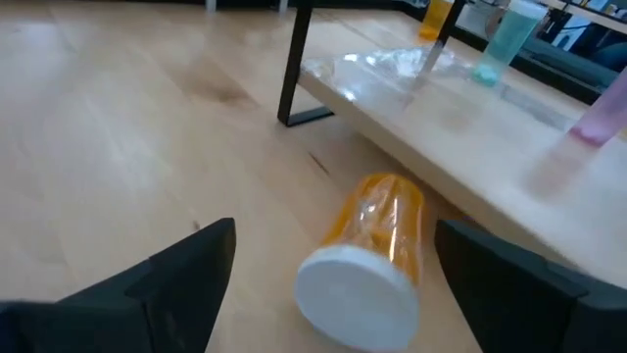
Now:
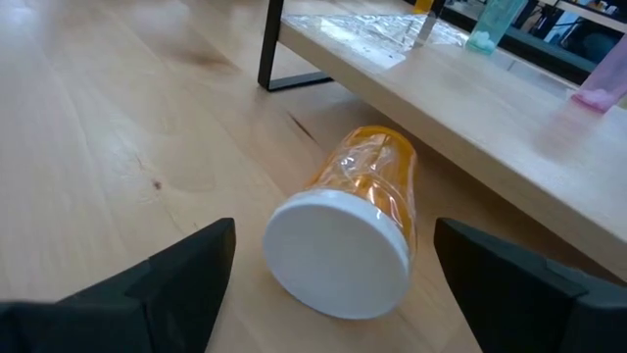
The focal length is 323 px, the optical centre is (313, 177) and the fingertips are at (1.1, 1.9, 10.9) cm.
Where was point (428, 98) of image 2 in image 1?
[430, 141]
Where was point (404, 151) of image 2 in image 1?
[413, 198]
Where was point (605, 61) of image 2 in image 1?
[607, 94]
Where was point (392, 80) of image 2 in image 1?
[395, 124]
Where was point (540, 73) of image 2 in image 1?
[542, 104]
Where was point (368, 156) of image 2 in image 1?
[383, 208]
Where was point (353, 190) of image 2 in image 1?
[370, 246]
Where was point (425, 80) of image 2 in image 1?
[426, 121]
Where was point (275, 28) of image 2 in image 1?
[295, 73]
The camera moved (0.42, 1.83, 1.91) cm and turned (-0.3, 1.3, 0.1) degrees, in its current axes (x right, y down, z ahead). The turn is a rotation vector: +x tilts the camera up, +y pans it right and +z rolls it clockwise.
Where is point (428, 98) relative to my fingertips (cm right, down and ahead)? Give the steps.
Match in image 1: (430, 141)
Lens distortion: small
Corrected for the turn = (430, 141) rotated by (0.3, -1.3, -0.1) degrees = (422, 139)
Parallax in y = 139 - 98 = 41 px
Pixels from centre = 139 - 177 = -38 px
Depth = (focal length × move down - pixels from centre × move ahead) / parallax = (323 × 1.83 - (-38) × 1.91) / 41 = (591.09 - (-72.58)) / 41 = 663.67 / 41 = 16.2 cm
Right of the camera = (x - centre x) × depth / focal length = (428 - 313) × 16.2 / 323 = 5.8 cm
Down from the camera = (y - centre y) × depth / focal length = (98 - 177) × 16.2 / 323 = -4.0 cm
From the fingertips = (right, down, depth) - fingertips = (5.8, -4.0, 16.2) - (1.1, 1.9, 10.9) = (4.7, -5.9, 5.3) cm
Between the fingers? no
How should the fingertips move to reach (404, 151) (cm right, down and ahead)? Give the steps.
Match in image 1: (413, 198)
Lens distortion: small
Corrected for the turn = (413, 198) rotated by (0.3, -1.3, -0.1) degrees = (405, 196)
Parallax in y = 196 - 151 = 45 px
Pixels from centre = 196 - 177 = 19 px
Depth = (focal length × move down - pixels from centre × move ahead) / parallax = (323 × 1.83 - 19 × 1.91) / 45 = (591.09 - 36.29) / 45 = 554.8 / 45 = 12.3 cm
Right of the camera = (x - centre x) × depth / focal length = (404 - 313) × 12.3 / 323 = 3.5 cm
Down from the camera = (y - centre y) × depth / focal length = (151 - 177) × 12.3 / 323 = -1.0 cm
From the fingertips = (right, down, depth) - fingertips = (3.5, -1.0, 12.3) - (1.1, 1.9, 10.9) = (2.4, -2.9, 1.4) cm
Between the fingers? no
